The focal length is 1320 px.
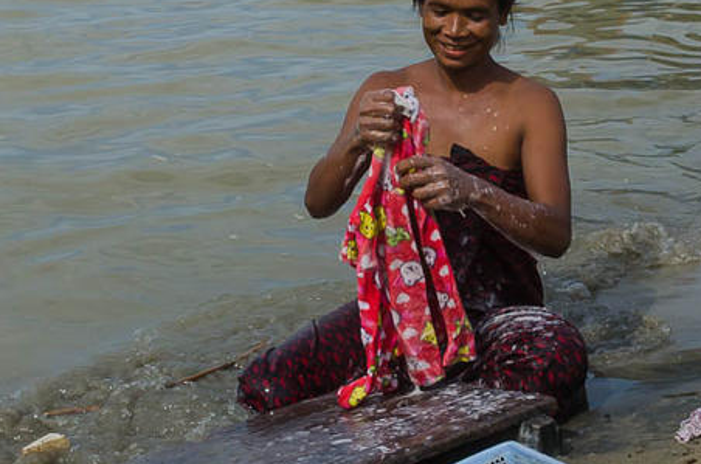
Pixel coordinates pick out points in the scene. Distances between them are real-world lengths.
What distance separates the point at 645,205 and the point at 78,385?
2.55 m

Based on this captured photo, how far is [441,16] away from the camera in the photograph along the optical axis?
130 inches

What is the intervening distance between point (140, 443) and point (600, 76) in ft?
15.2

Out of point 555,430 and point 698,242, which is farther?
point 698,242

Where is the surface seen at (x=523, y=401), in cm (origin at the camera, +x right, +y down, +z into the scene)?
(42, 41, 319)

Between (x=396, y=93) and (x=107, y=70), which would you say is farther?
(x=107, y=70)

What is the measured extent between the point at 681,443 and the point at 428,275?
745mm

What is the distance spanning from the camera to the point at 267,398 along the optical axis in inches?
140

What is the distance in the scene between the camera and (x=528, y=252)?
3390 mm

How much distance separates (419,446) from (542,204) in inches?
27.4

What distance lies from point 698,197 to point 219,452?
10.2 ft

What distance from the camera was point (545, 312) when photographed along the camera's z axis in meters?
3.50

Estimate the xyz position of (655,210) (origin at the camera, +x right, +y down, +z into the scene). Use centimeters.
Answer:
(127, -9, 546)

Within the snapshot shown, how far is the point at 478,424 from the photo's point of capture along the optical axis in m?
3.09

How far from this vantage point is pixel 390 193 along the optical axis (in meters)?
3.24

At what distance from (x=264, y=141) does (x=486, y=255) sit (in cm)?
318

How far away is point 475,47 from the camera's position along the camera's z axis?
332 centimetres

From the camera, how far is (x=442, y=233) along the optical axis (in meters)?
3.49

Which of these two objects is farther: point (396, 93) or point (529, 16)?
point (529, 16)

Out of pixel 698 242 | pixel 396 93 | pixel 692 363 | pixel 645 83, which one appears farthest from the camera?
pixel 645 83

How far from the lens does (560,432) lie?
3295mm

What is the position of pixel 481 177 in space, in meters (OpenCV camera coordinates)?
(0.34, -0.14, 3.39)

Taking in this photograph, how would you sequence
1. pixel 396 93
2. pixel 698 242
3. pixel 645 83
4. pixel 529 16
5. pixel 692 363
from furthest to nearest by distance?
pixel 529 16 > pixel 645 83 > pixel 698 242 > pixel 692 363 > pixel 396 93
